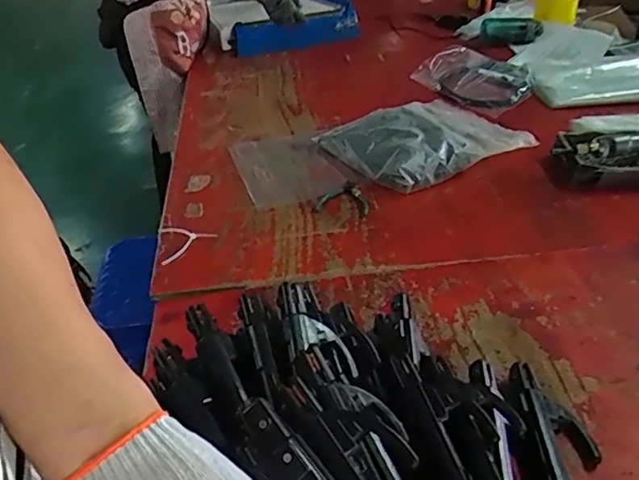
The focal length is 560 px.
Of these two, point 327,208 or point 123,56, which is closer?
point 327,208

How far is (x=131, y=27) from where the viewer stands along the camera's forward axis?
59.84 inches

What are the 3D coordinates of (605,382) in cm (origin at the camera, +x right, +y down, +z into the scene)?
(34.9, 17.4, 67.7)

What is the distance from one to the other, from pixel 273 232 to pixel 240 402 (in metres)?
0.426

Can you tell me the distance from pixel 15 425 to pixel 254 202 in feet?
2.475

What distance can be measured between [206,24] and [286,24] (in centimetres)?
28.7

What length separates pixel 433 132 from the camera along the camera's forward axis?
1.128 m

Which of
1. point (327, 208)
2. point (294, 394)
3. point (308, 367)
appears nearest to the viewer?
point (294, 394)

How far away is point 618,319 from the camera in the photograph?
2.436 feet

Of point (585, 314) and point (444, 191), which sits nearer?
point (585, 314)

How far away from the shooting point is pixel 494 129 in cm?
123.2

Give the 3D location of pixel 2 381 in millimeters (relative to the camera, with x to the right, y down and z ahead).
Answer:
(-173, 77, 302)

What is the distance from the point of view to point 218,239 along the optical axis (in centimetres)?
95.5

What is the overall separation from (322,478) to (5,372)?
24.5 cm

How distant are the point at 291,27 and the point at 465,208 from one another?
2.531 ft

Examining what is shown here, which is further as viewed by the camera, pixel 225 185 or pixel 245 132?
pixel 245 132

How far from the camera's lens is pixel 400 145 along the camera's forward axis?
1.068 meters

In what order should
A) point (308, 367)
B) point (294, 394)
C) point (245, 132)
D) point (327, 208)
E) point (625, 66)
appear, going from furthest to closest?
point (625, 66), point (245, 132), point (327, 208), point (308, 367), point (294, 394)

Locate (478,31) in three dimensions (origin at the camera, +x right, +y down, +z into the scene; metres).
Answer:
(0.473, -0.617, 1.649)

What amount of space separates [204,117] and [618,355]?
101.8 centimetres

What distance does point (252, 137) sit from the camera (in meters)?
1.249

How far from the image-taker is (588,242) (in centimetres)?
90.8

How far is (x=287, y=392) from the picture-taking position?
503mm
